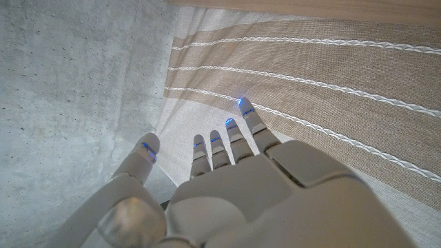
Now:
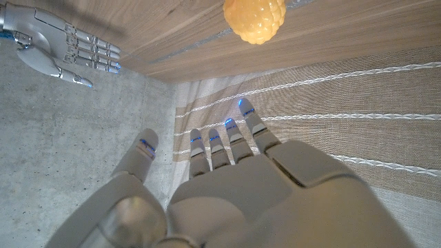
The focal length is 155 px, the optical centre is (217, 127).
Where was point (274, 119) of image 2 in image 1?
[276, 76]
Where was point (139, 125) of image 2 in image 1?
[130, 46]
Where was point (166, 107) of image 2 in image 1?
[163, 33]
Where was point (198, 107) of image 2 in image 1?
[198, 42]
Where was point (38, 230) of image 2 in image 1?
[22, 129]
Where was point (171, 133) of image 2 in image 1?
[165, 66]
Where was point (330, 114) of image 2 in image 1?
[335, 85]
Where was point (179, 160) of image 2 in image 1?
[170, 97]
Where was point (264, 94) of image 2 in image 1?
[274, 44]
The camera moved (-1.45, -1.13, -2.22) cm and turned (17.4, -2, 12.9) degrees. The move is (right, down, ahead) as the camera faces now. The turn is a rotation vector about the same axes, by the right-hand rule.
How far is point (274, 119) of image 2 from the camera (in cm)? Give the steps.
Match in image 1: (276, 76)
Lens distortion: small
Without the rotation = (276, 76) rotated by (-17.4, 2, -12.9) degrees = (271, 112)
Disparity in y = 112 - 119 = -7 px, too small to triangulate
Depth by eye: about 55.6 cm
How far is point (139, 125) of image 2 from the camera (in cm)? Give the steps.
Match in image 1: (130, 46)
Lens distortion: small, but non-square pixels can throw off triangulation
Depth by eye: about 91.0 cm
